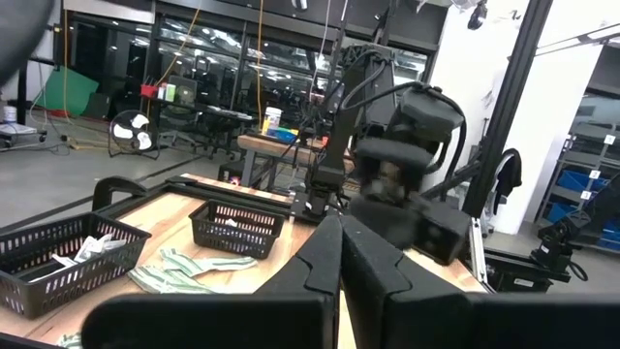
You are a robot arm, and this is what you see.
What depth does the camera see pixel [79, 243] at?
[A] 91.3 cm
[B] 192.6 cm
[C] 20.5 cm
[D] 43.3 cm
[D]

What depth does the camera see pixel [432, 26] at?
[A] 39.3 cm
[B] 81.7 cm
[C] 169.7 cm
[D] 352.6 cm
[D]

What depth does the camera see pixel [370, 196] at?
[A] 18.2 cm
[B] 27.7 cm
[B]

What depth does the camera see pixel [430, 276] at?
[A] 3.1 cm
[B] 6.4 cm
[B]

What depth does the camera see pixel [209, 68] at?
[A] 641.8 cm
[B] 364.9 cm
[B]

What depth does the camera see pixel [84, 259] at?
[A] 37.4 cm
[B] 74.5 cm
[A]

